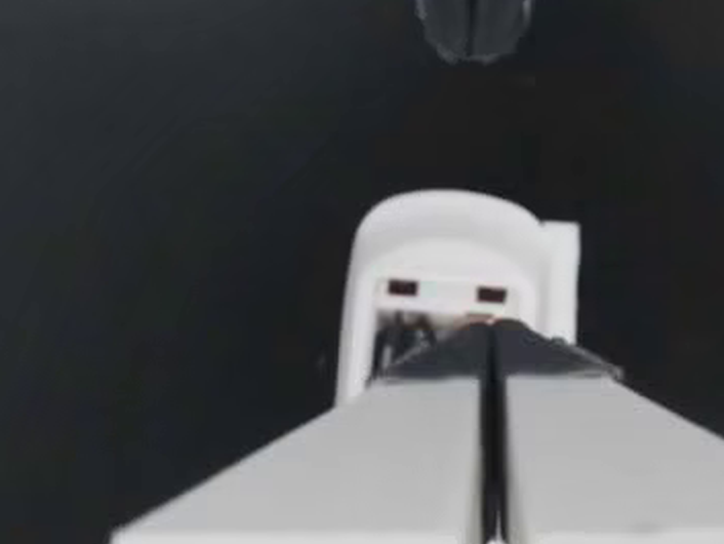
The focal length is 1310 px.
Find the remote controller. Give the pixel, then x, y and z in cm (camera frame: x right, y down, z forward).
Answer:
(452,245), at (2.1, -0.6, 30.4)

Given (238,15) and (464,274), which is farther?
(238,15)

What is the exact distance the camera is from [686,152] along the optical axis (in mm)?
328

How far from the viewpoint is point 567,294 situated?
31.4 cm

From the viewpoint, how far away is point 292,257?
1.067 feet

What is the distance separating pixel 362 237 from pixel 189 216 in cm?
4.7

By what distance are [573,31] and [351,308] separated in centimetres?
10.2

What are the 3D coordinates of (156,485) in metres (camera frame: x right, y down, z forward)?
(-0.047, 0.049, 0.306)

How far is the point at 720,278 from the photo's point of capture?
0.314 meters

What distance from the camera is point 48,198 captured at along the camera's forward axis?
1.104ft

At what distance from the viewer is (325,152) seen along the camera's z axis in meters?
0.335

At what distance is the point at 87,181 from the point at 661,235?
144 mm

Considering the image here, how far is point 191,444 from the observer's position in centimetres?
30.9

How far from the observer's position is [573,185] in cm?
32.7

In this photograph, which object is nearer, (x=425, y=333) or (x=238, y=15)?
(x=425, y=333)

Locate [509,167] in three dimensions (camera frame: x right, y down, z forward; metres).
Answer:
(0.037, -0.027, 0.330)

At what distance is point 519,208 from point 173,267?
3.39 inches
